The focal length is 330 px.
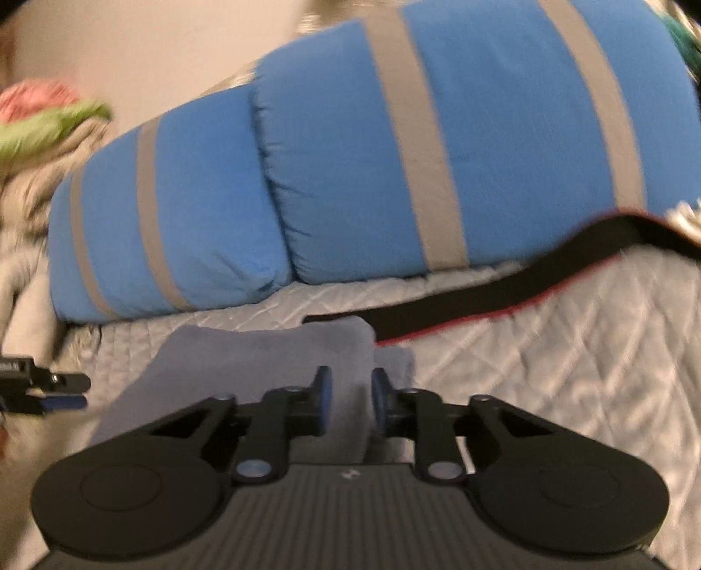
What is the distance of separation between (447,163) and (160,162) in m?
0.396

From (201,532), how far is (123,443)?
32mm

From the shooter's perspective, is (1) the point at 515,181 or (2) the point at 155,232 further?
(2) the point at 155,232

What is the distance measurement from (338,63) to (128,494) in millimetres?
388

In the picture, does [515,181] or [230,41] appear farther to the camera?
[230,41]

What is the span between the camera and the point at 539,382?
19.7 centimetres

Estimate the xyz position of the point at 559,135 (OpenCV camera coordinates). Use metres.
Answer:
(0.201, -0.154, 0.232)

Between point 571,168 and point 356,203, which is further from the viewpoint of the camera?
point 356,203

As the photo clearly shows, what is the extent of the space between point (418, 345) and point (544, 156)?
0.217m

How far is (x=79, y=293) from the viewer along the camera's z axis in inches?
19.00

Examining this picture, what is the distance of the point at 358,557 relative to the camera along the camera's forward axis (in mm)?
35

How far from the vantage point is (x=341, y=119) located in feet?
1.012

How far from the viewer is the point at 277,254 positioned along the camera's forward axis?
1.297 feet

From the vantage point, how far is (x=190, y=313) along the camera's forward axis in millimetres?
453

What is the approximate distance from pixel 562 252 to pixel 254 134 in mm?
383

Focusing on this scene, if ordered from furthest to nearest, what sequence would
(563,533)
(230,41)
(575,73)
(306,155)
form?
(230,41)
(306,155)
(575,73)
(563,533)

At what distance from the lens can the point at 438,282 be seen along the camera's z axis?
0.324 meters

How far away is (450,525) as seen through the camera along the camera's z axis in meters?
0.041

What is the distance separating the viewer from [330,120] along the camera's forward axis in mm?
314

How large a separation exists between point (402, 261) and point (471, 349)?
0.134 metres

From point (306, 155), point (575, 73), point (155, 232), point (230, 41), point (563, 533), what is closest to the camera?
point (563, 533)

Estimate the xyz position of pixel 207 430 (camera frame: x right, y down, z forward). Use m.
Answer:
(-0.034, 0.032, 0.068)

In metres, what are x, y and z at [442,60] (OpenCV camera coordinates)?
(0.094, -0.235, 0.250)
